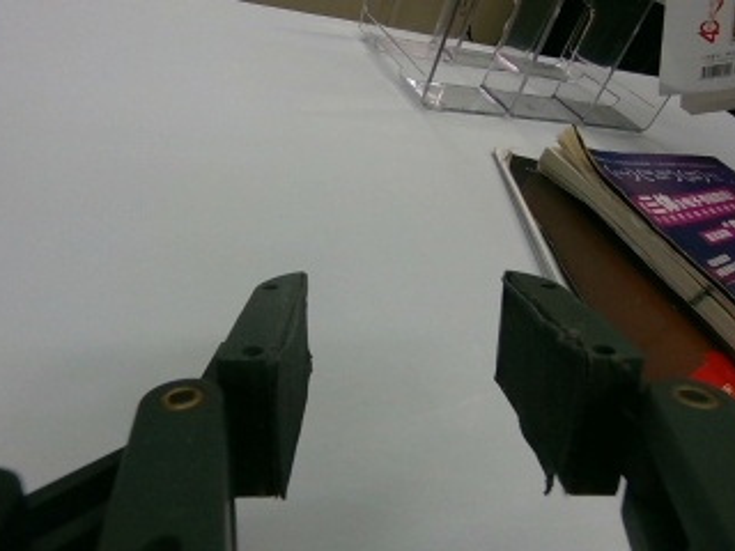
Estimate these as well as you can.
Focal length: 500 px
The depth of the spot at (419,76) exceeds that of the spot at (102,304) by 23.5 centimeters.
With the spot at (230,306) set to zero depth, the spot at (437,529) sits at -3.9 centimeters.
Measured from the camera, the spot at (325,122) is 30.6 centimeters away.
